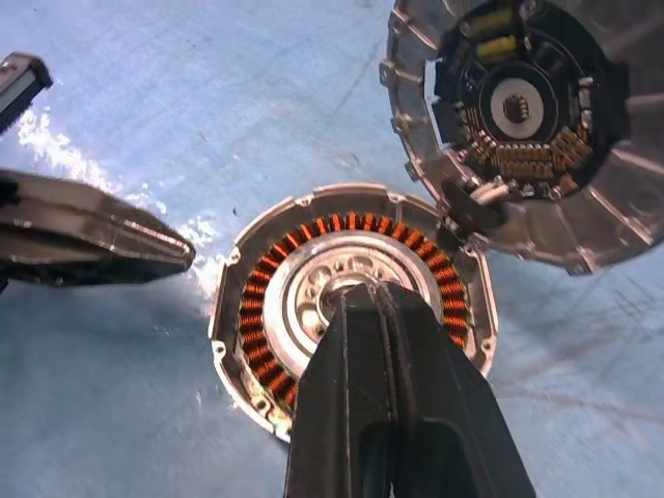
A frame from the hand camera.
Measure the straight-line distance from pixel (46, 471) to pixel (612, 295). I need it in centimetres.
22.9 cm

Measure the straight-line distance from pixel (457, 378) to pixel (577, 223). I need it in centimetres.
6.6 cm

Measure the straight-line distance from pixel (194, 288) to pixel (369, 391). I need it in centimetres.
13.5 cm

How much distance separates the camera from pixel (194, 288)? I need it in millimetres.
181 mm

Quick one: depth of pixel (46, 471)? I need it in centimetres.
15.0 cm

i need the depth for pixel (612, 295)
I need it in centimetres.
16.3 cm

